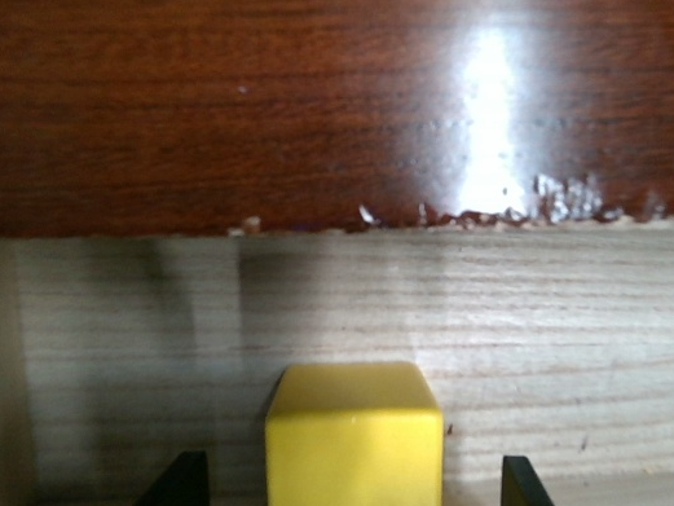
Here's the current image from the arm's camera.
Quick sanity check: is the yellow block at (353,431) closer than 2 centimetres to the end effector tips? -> No
